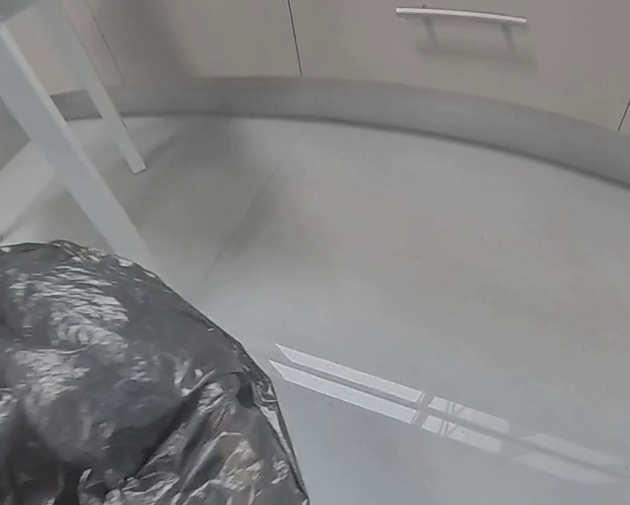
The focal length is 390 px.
Q: What's the spatial distance between the surface at (491, 448) and the surface at (480, 134)?
A: about 490 millimetres
Q: Tell me the distance from the camera to the surface at (247, 32).
A: about 582 millimetres
Q: Give me the depth of the surface at (503, 230).
A: about 512 millimetres
Q: What depth would a depth sensor at the camera report for the surface at (480, 134)?
A: about 633 millimetres
Q: Depth estimate for the surface at (239, 37), please.
A: about 592 millimetres
Q: distance camera the surface at (18, 224)
A: about 672 millimetres
Q: Give me the range from the camera to the surface at (491, 448).
A: about 331 millimetres
